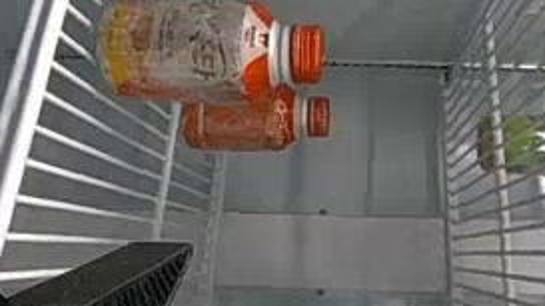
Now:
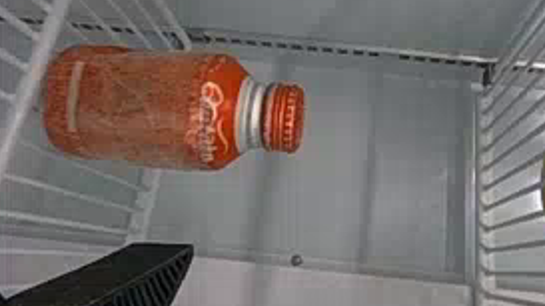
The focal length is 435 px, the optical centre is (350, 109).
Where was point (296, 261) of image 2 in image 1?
[323, 212]
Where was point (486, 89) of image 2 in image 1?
[447, 83]
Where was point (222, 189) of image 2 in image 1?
[267, 167]
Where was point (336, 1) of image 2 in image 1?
[340, 34]
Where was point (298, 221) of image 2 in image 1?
[322, 185]
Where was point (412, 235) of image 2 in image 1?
[402, 189]
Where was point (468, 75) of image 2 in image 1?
[434, 75]
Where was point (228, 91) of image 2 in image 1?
[287, 102]
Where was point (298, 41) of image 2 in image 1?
hidden
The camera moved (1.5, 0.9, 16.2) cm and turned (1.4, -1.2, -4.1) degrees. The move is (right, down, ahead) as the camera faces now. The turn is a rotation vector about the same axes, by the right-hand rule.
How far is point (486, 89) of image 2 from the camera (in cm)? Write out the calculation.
Match in image 1: (447, 83)
Lens distortion: small
Corrected for the turn = (447, 83) rotated by (-1.4, 1.2, 4.1) degrees = (458, 101)
Shift in x = 458 - 486 = -28 px
Pixels from centre = 458 - 350 = 108 px
Depth = (focal length · move right - pixels from centre · move ahead) / shift = (435 · 1.5 - 108 · 16.2) / (-28) = (652.5 - 1749.6) / (-28) = -1097.1 / (-28) = 39.2 cm
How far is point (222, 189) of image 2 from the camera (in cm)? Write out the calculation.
Match in image 1: (267, 167)
Lens distortion: small
Corrected for the turn = (267, 167) rotated by (-1.4, 1.2, 4.1) degrees = (272, 172)
Shift in x = 272 - 222 = 50 px
Pixels from centre = 272 - 350 = -78 px
Depth = (focal length · move right - pixels from centre · move ahead) / shift = (435 · 1.5 - (-78) · 16.2) / 50 = (652.5 - (-1263.6)) / 50 = 1916.1 / 50 = 38.3 cm
